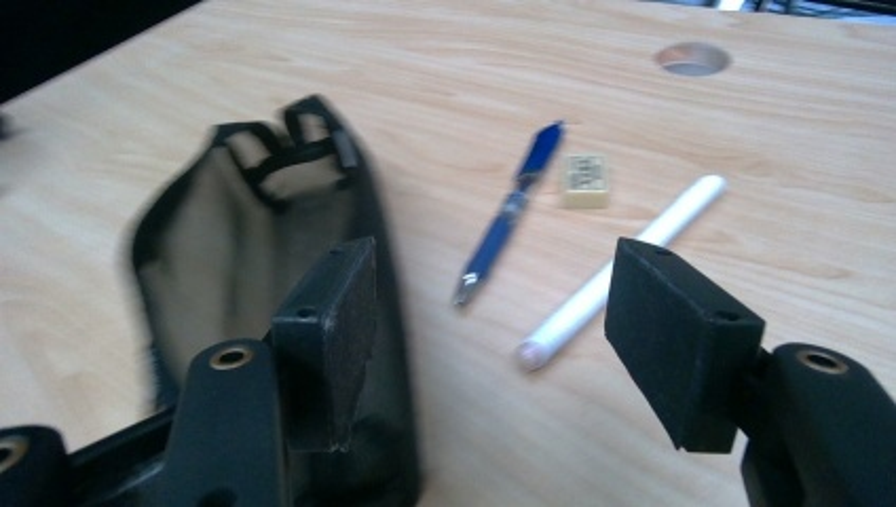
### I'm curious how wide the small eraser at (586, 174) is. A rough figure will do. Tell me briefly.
Close to 2 cm.

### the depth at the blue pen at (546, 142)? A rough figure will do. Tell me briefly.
Looks like 28 cm.

